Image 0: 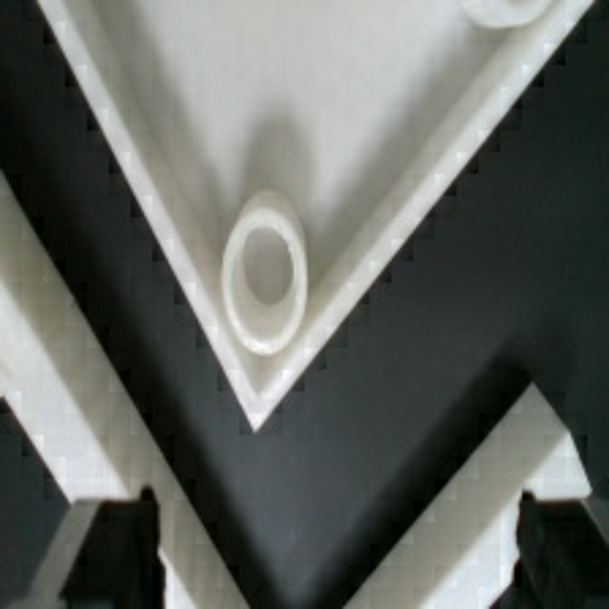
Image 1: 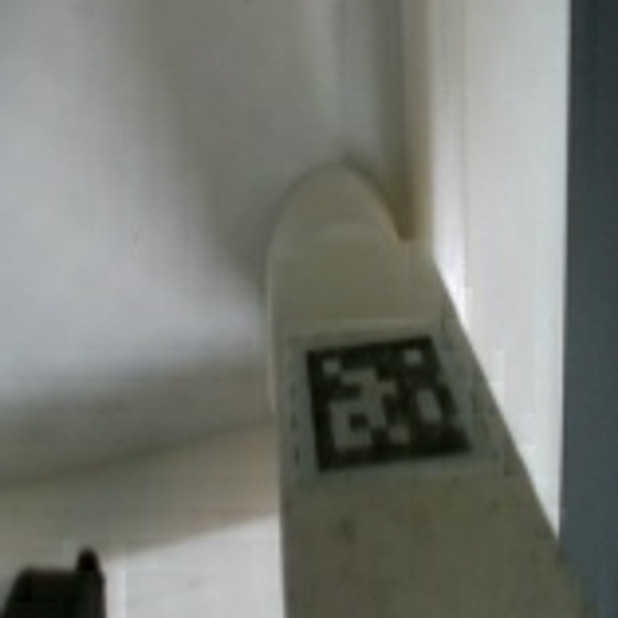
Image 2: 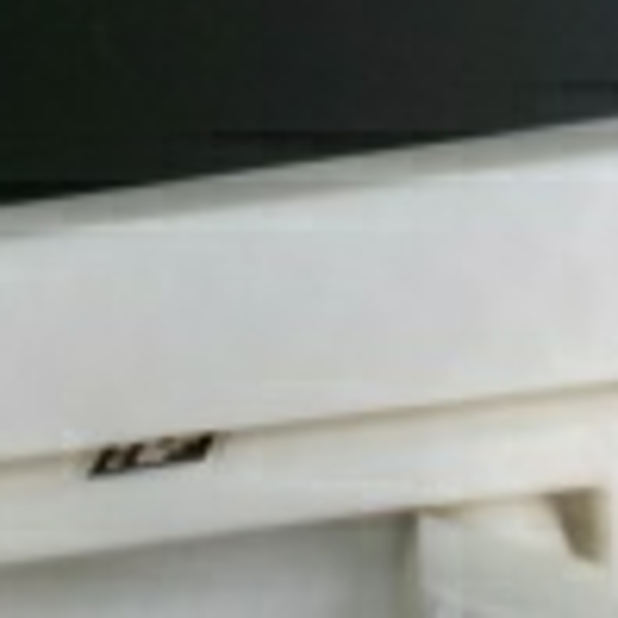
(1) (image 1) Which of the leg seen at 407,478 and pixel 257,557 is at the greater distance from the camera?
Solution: Pixel 257,557
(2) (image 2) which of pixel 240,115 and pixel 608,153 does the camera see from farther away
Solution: Pixel 240,115
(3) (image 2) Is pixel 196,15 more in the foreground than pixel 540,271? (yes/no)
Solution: No
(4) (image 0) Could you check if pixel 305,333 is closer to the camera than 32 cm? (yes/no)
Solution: Yes
